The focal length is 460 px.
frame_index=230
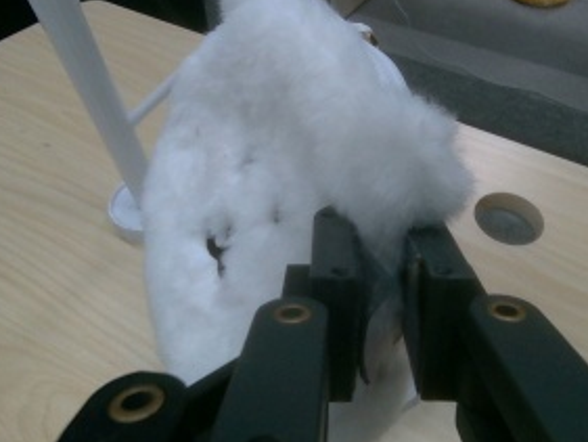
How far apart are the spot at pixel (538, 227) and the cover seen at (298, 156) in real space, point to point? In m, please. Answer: 0.277
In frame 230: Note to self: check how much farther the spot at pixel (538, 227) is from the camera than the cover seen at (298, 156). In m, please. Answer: 0.209
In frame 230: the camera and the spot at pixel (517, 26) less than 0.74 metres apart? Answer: No.
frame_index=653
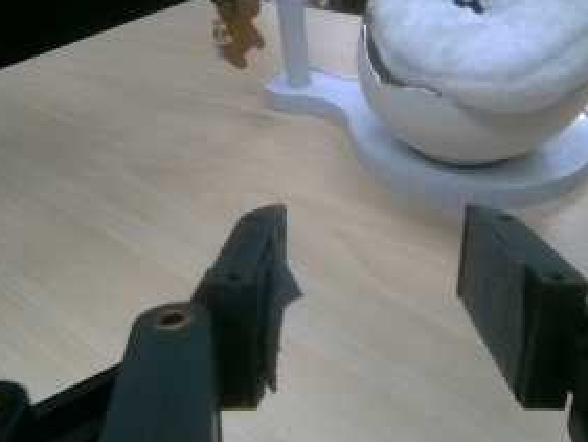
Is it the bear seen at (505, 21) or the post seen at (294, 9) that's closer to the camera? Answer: bear
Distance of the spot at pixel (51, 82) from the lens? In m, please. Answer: 0.462
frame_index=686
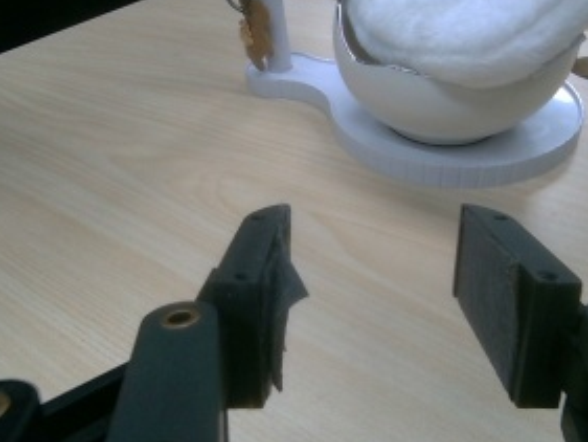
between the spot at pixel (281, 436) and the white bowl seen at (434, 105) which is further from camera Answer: white bowl seen at (434, 105)
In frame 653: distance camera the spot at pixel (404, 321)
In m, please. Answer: 0.205
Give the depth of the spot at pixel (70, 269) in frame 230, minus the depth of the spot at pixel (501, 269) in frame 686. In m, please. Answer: 0.242
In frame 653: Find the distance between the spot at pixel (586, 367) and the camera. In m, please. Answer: 0.066
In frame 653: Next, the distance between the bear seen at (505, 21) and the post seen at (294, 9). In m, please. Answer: 0.186
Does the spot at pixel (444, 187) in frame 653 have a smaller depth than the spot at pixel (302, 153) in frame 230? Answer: No.
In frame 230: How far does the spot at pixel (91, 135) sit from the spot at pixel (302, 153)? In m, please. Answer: 0.355
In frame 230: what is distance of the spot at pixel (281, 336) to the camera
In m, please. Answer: 0.066
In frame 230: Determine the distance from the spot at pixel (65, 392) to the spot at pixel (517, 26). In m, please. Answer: 1.948
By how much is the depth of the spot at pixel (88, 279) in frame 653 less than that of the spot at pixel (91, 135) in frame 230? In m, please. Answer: 0.159
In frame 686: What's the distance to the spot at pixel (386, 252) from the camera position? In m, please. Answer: 0.225
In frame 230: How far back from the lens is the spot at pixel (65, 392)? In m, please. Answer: 0.268
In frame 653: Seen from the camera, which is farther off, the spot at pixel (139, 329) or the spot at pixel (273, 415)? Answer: spot at pixel (273, 415)
